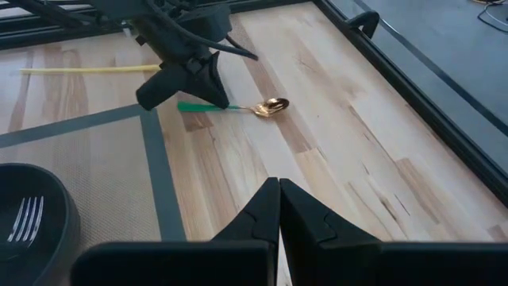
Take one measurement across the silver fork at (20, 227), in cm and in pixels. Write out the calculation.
True span ≈ 2.8 cm
Edge pixels: (12, 224), (36, 235)
Span in pixels = sqrt((36 - 12)^2 + (235 - 224)^2) = 26 px
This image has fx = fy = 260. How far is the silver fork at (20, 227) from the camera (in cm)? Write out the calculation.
Distance from the camera = focal length * true span / span in pixels = 260 * 2.8 / 26 = 28.0 cm
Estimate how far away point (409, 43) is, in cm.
226.4
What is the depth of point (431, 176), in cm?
34.6
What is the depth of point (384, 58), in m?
0.468
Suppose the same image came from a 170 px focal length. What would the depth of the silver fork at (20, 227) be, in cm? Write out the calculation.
Distance from the camera = focal length * true span / span in pixels = 170 * 2.8 / 26 = 18.3 cm
